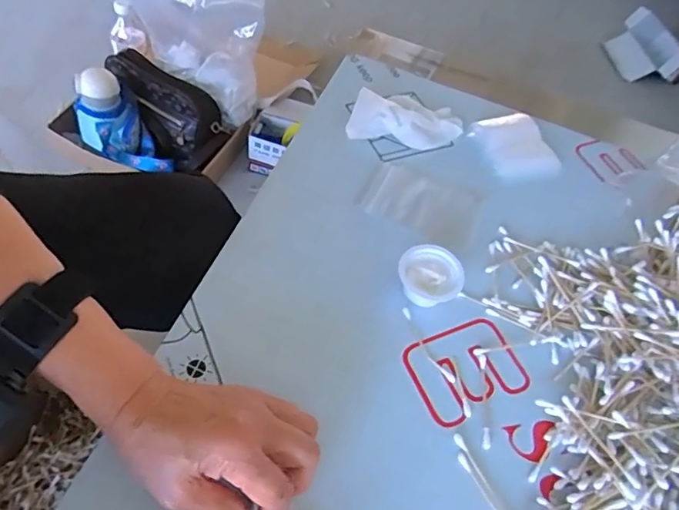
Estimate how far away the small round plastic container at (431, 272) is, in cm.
43.8
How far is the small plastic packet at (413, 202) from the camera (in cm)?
50.4
